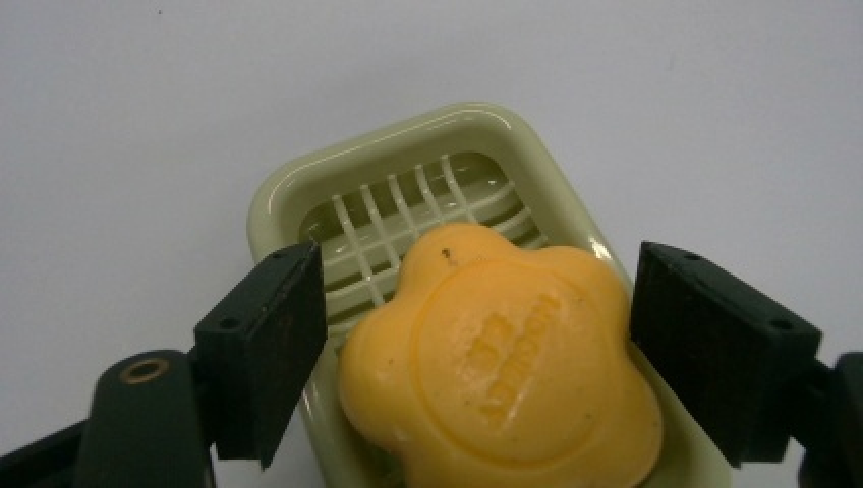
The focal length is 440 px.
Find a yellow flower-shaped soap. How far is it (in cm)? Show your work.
Pixel: (493, 385)
Edge pixels: (340, 355), (625, 355)
Span in the image = 625 - 340 = 285 px
True span ~ 5.8 cm
Distance = focal length * true span / span in the image = 440 * 5.8 / 285 = 9.0 cm
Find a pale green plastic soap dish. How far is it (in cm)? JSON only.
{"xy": [456, 165], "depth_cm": 13.8}
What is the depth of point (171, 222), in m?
0.148
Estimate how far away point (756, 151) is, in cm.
16.4
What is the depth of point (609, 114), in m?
0.168
